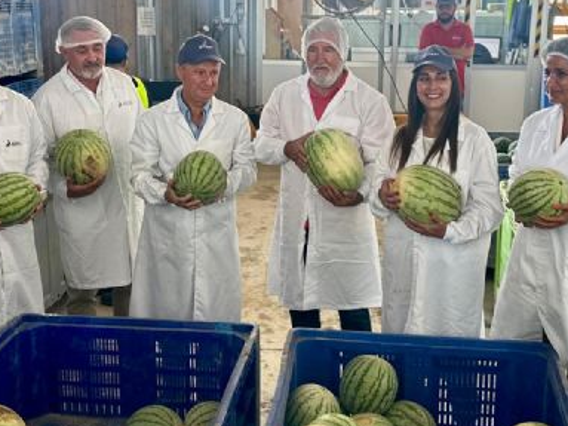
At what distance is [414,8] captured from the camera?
9.82 m

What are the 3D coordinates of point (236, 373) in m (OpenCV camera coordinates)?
(-0.13, 0.44, 2.28)

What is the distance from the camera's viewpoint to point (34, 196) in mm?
3291

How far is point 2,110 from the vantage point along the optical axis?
11.0ft

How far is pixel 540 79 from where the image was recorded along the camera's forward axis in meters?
9.65

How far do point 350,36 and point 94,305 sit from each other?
5962 millimetres

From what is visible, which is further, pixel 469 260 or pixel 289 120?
pixel 289 120

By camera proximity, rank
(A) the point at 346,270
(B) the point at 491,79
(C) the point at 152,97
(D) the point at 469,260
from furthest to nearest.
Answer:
(B) the point at 491,79, (C) the point at 152,97, (A) the point at 346,270, (D) the point at 469,260

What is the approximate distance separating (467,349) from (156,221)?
63.8 inches

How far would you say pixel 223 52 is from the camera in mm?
10174

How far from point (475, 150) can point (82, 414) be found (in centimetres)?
176

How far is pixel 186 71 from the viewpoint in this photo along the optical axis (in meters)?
3.54

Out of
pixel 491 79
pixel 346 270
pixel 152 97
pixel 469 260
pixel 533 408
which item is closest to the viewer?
pixel 533 408

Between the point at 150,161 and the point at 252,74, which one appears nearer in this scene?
the point at 150,161

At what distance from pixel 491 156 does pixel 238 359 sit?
1.39m

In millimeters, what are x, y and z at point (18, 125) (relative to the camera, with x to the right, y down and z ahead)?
(-1110, -366, 3409)

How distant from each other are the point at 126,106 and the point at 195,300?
1181mm

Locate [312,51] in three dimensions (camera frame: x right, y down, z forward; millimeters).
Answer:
(132, -760, 3814)

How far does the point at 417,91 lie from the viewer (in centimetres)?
319

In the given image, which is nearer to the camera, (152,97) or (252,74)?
(152,97)

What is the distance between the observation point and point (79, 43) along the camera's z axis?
4039 millimetres

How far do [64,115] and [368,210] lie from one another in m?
1.57

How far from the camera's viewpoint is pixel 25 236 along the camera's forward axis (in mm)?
3395
